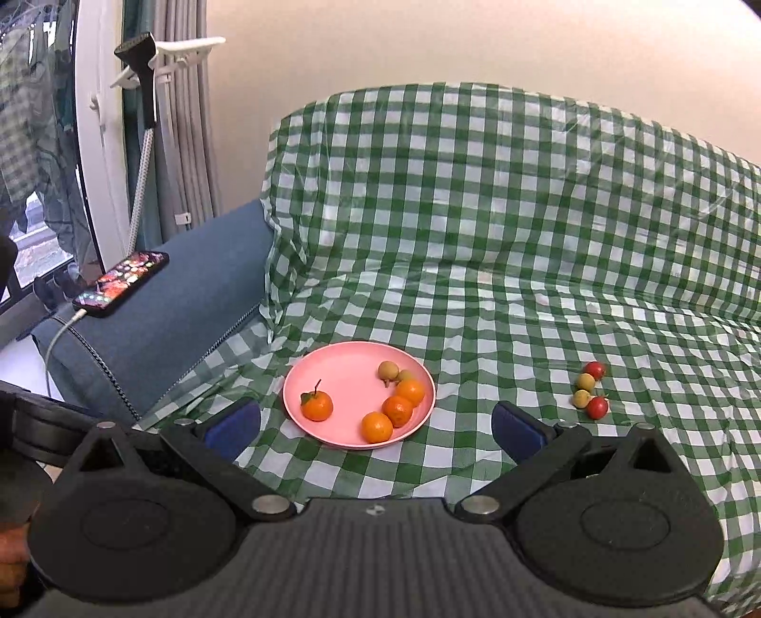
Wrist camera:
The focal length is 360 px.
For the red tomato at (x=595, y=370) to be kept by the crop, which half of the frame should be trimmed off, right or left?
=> left
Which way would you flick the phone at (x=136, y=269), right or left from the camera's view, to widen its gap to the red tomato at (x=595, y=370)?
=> left
